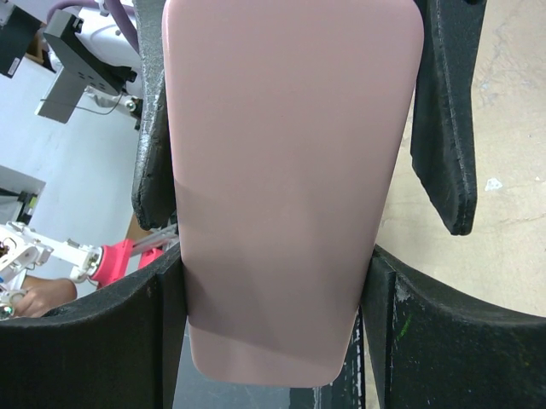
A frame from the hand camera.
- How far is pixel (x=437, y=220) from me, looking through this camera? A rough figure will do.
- I'd estimate 42 cm.
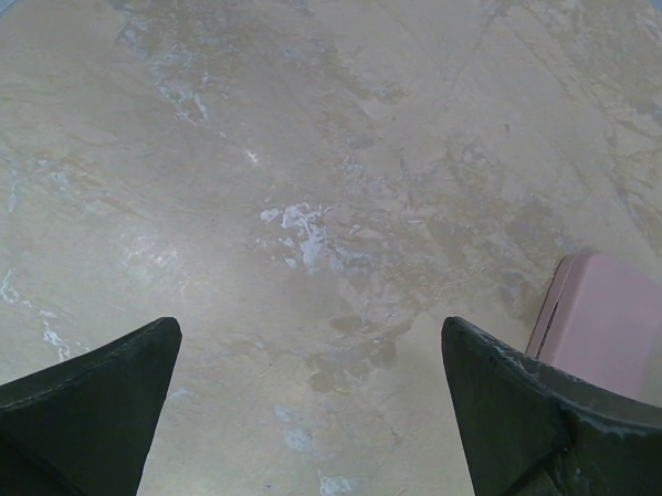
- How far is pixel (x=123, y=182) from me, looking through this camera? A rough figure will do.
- I'd estimate 25 cm.
